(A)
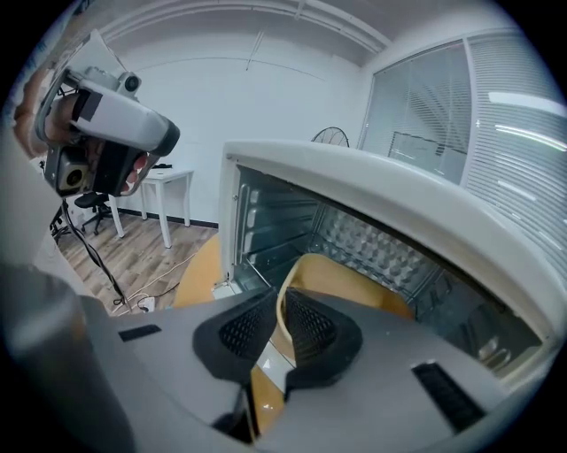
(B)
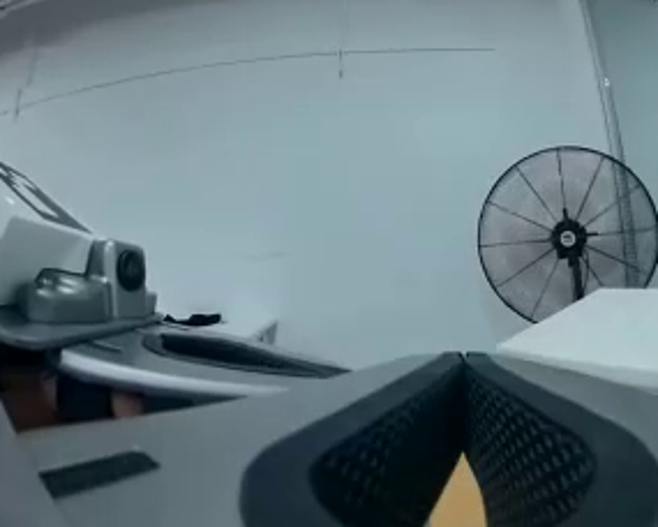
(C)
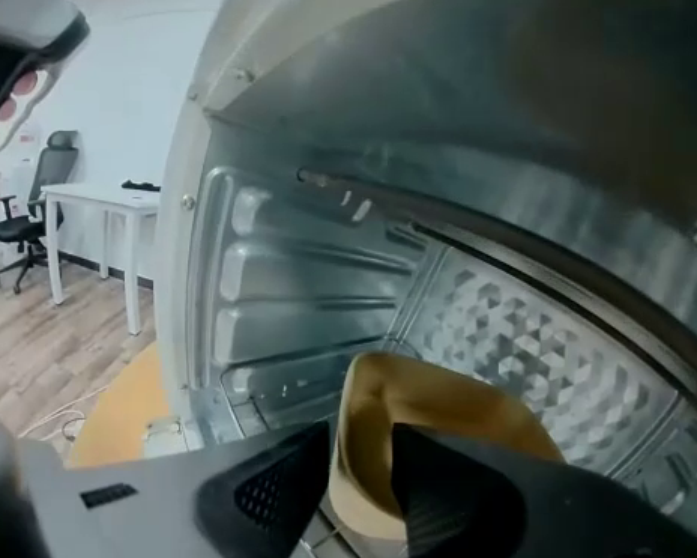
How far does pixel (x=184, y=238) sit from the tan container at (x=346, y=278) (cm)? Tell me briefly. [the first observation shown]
175.7 centimetres or so.
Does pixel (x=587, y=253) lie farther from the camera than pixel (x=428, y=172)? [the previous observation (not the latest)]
nope
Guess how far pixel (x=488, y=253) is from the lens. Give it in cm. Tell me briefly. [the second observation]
Roughly 136.9 centimetres.
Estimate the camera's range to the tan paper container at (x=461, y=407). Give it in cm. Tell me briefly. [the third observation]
It's 12.8 centimetres away.
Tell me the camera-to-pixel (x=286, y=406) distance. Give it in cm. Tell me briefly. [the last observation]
The camera is 19.9 centimetres from pixel (x=286, y=406).
